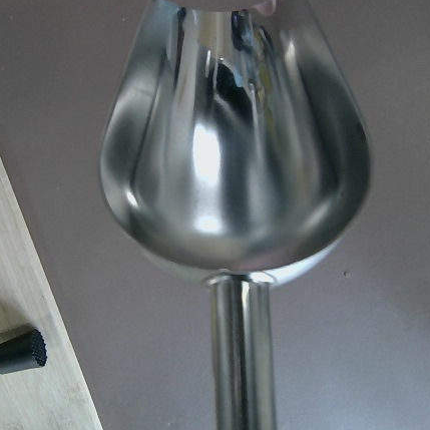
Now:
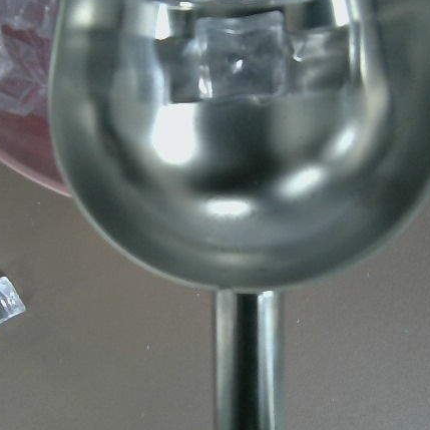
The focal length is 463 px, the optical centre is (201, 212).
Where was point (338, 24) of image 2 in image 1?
out of view
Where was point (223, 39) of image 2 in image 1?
out of view
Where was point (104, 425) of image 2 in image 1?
out of view
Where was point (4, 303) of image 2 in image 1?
out of view
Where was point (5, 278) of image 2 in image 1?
out of view
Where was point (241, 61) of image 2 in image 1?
out of view
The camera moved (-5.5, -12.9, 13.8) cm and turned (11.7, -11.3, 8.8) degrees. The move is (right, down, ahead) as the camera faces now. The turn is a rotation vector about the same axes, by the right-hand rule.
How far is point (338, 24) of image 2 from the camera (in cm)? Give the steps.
Same point in image 1: out of view, so can't triangulate
Depth ≈ 13.2 cm
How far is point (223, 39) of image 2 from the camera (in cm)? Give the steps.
Same point in image 1: out of view, so can't triangulate
Depth ≈ 12.7 cm
